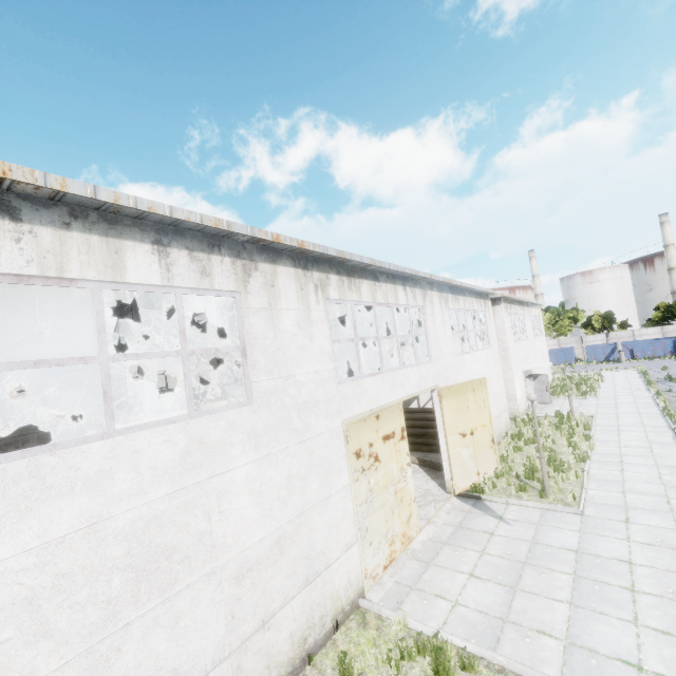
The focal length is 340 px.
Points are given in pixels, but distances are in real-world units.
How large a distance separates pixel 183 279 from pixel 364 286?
5.29 m

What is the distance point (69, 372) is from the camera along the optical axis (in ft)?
56.1

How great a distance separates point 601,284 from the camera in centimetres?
7431

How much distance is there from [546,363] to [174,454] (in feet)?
85.7

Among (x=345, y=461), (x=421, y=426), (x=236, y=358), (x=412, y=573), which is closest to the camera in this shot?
(x=345, y=461)

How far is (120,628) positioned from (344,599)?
4.62m

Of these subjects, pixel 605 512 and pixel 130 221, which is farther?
pixel 605 512

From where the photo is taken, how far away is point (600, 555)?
26.7 ft

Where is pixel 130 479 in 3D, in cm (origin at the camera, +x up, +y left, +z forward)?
(-187, 275, 448)

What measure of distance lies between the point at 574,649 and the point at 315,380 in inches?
260

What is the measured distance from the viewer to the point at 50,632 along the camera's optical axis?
145 inches

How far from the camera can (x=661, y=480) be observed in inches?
448

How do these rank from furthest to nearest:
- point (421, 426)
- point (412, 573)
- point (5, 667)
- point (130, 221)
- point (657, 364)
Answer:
point (657, 364)
point (421, 426)
point (412, 573)
point (130, 221)
point (5, 667)

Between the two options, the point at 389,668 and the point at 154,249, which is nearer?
the point at 154,249

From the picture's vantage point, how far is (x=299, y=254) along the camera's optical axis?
765 centimetres

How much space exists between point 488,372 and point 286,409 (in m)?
14.0

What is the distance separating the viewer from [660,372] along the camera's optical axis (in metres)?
32.0

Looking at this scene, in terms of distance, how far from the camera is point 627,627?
6129mm

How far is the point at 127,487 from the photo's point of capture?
444 centimetres

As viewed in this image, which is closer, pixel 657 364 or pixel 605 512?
pixel 605 512

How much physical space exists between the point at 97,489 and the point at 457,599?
7.46 meters

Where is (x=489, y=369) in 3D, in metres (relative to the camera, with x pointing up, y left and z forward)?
(-1.64, -7.99, 17.81)

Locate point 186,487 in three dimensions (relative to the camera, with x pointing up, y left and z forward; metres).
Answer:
(-2.22, 2.25, 5.02)
